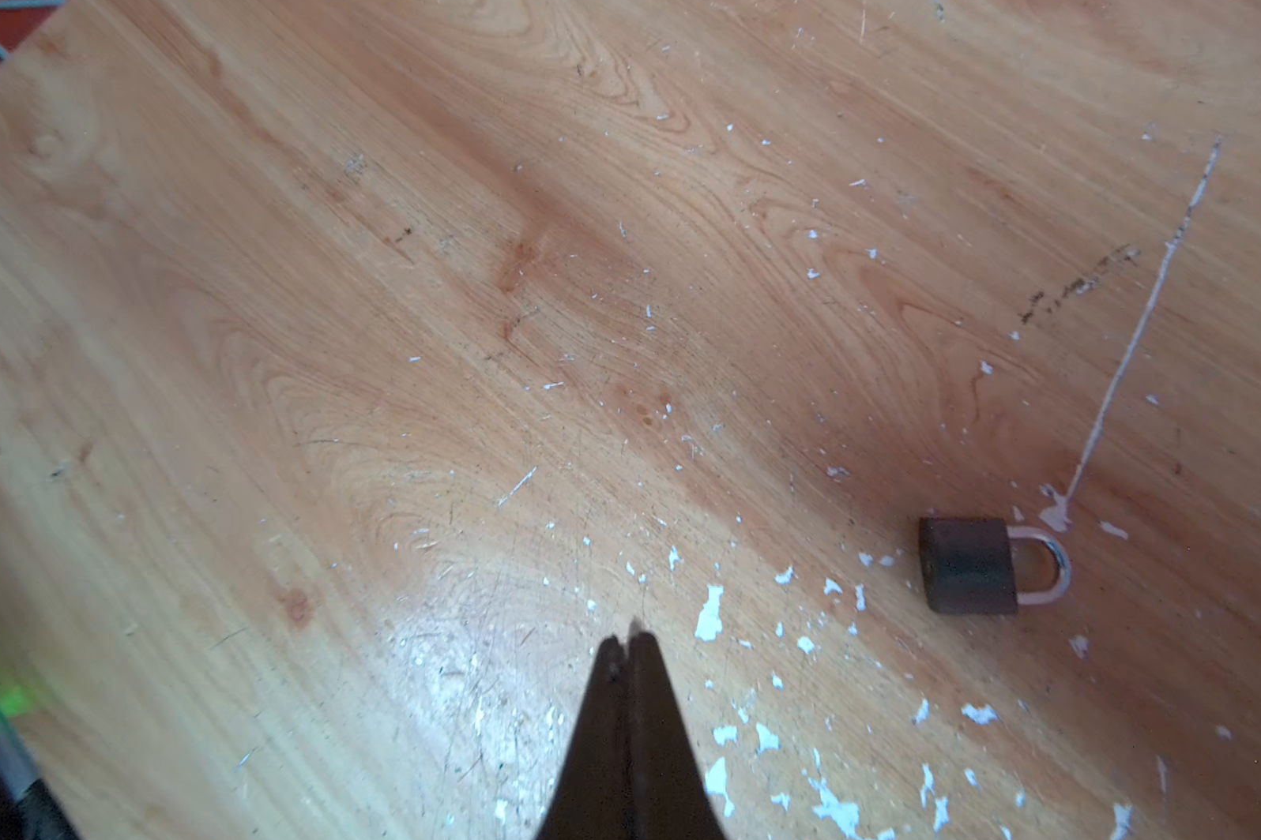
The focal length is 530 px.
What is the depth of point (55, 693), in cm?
23.0
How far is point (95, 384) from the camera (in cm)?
26.0
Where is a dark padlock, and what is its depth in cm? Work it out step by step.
Location: (965, 547)
Edges: (920, 565), (1070, 567)
Size in pixels = √((1070 − 920)² + (567 − 565)²) = 150 px
Real size ≈ 5.4 cm
Distance = focal length × real size ÷ size in pixels = 530 × 5.4 ÷ 150 = 19.1 cm
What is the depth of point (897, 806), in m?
0.19
